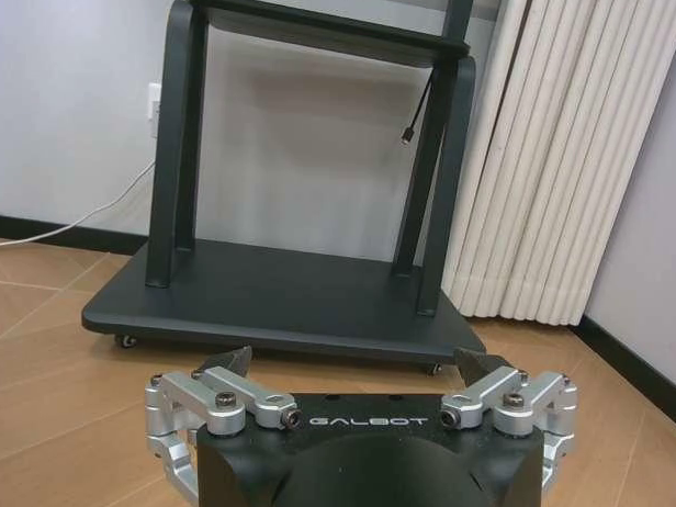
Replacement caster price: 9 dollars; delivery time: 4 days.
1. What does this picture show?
A robot gripper faces a black wheeled stand on a wood-look floor, with a grey wall behind it and a pale pleated curtain to the right.
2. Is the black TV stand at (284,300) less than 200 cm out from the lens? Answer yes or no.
yes
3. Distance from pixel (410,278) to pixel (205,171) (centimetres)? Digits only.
56.8
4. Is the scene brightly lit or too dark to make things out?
The scene is well lit, and things are easy to make out.
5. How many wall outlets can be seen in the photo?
One wall outlet
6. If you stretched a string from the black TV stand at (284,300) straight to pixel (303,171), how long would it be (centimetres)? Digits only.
38.5
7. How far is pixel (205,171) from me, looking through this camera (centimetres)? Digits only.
106.0
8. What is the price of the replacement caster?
The replacement caster costs 9 dollars.
